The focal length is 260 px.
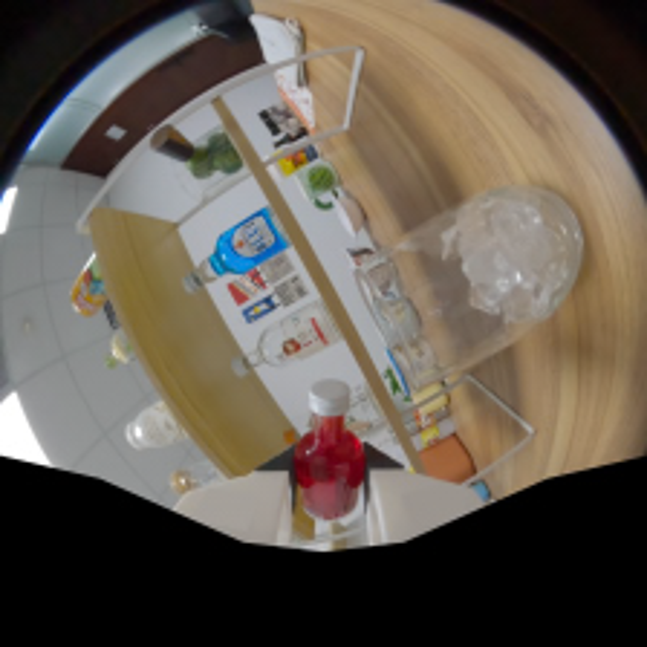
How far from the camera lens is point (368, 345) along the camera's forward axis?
207.8 cm

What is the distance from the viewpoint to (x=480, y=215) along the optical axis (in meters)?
0.082

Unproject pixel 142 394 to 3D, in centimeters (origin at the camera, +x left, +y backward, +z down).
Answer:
(146.3, -159.9, 56.0)

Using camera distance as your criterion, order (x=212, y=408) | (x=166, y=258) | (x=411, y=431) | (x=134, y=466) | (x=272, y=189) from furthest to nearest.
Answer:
(x=134, y=466)
(x=411, y=431)
(x=166, y=258)
(x=212, y=408)
(x=272, y=189)

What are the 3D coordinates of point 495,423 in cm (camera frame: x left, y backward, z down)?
(-30.3, -34.4, 17.3)

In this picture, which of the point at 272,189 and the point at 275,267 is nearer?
the point at 272,189

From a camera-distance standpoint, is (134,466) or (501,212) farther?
(134,466)

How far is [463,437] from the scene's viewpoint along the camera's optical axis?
0.634 meters

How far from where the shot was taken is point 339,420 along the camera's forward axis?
0.099 metres

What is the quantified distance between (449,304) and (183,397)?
22.7cm

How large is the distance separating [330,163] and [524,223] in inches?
23.04

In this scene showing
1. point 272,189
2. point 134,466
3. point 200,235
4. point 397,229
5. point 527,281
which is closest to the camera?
point 527,281

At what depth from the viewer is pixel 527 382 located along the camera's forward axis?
0.209 m

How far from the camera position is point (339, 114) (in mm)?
291

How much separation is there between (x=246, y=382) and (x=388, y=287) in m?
0.297

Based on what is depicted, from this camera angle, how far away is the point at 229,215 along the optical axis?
1.862 m

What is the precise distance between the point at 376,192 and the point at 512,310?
1.247ft

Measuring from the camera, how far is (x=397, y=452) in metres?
1.277

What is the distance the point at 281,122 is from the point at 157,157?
2.333 metres

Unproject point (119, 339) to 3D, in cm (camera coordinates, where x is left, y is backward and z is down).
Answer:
(21.2, -19.7, 1.5)

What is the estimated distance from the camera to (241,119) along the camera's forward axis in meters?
1.641

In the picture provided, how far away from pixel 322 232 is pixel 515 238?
194.3cm

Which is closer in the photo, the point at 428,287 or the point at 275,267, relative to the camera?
the point at 428,287
